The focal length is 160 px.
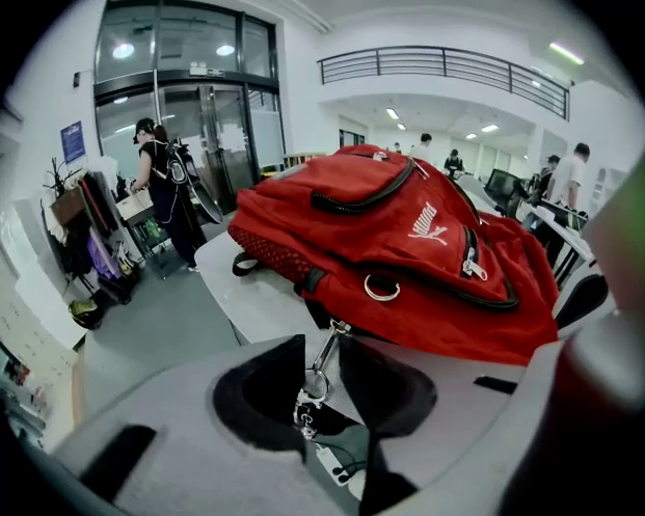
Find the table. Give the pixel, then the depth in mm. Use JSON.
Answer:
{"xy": [261, 301], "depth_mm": 156}

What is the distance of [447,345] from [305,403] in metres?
0.117

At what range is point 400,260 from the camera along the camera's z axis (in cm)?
12.6

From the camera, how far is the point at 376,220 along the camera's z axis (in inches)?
6.11

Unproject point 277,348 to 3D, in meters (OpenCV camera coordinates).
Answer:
(-0.024, 0.049, 0.076)

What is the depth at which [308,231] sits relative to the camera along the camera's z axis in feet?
0.454

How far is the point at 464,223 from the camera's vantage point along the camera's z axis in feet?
0.678

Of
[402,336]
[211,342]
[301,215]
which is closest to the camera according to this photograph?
[402,336]

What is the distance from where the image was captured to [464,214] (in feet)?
0.672

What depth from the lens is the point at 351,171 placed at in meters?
0.158

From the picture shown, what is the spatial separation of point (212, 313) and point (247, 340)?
120.4 centimetres

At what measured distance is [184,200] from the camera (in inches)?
40.07

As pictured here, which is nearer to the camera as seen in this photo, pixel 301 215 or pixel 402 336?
pixel 402 336

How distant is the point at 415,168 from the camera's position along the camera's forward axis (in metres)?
0.205

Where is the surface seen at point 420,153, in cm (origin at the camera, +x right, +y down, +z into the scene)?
(167.6, -181.3, 215.8)

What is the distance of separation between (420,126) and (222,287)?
678.8 cm

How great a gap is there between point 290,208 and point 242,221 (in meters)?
0.072

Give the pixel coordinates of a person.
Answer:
[161,187]

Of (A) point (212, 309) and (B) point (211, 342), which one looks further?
(A) point (212, 309)

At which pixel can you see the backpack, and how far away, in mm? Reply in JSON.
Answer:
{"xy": [406, 234], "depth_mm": 179}
